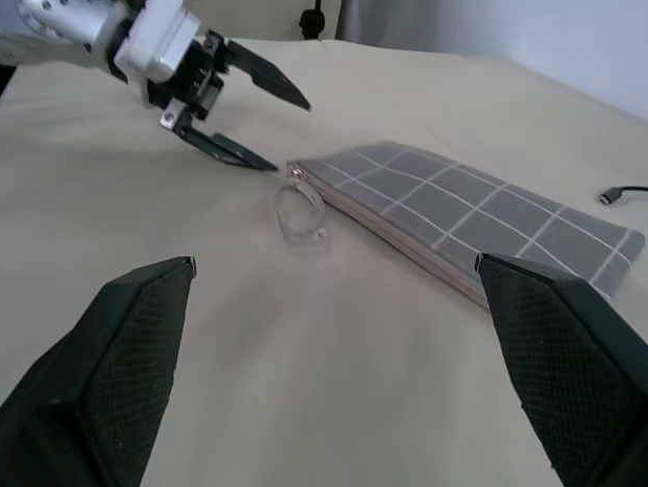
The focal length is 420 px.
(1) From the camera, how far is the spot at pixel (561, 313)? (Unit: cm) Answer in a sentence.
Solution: I'd say 7 cm.
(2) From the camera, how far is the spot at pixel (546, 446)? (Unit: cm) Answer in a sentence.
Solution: I'd say 7 cm.
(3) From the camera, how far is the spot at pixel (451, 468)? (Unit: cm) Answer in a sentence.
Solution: I'd say 16 cm.
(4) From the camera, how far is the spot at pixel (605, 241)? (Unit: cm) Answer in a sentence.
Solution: I'd say 28 cm.
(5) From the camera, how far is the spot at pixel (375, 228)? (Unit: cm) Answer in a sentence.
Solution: I'd say 28 cm.
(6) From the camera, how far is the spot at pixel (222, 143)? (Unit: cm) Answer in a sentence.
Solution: I'd say 32 cm.
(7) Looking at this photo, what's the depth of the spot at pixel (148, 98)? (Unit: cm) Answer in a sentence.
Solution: I'd estimate 29 cm.
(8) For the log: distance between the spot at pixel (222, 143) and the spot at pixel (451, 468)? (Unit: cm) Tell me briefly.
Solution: Straight line: 26 cm.
